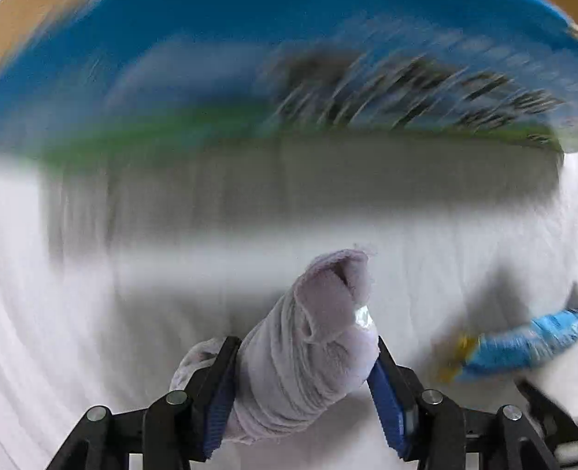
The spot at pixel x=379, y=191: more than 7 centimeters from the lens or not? yes
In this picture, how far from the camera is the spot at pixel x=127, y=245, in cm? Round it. The depth is 15 centimeters.
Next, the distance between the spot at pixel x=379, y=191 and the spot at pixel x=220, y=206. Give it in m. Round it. I'd say 0.08 meters.
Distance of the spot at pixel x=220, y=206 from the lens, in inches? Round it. The spot at pixel x=220, y=206 sits about 6 inches away.
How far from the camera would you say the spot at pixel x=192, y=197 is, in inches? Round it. That's 6 inches.
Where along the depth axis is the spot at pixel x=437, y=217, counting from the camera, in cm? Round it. The depth is 15 centimeters.
